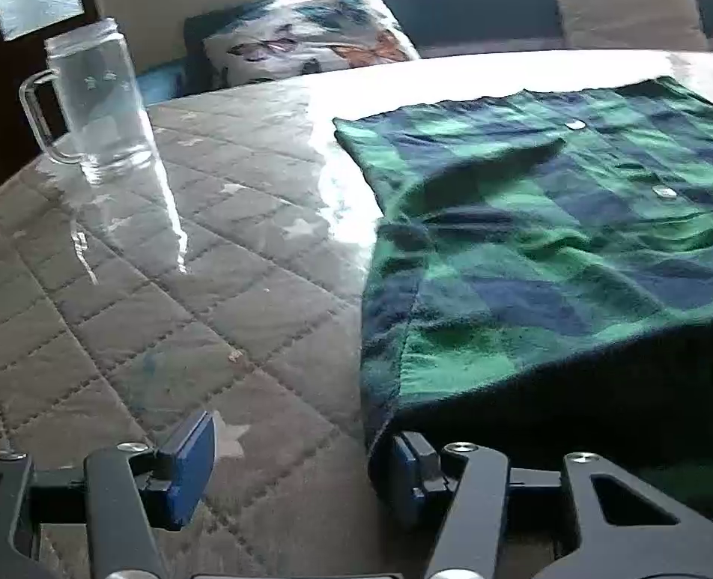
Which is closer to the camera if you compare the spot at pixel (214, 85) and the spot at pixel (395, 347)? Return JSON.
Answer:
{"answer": "spot at pixel (395, 347)"}
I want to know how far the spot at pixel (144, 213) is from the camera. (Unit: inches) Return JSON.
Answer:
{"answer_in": 15.5}
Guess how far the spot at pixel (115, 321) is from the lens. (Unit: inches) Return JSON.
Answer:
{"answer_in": 10.9}
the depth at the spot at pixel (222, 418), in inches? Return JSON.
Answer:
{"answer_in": 8.3}
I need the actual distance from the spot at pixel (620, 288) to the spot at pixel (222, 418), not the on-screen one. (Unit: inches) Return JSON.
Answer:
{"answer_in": 6.8}
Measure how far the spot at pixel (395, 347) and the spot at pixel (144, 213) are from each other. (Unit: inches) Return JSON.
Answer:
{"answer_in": 10.6}
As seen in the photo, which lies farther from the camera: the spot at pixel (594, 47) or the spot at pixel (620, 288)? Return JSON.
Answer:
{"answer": "spot at pixel (594, 47)"}
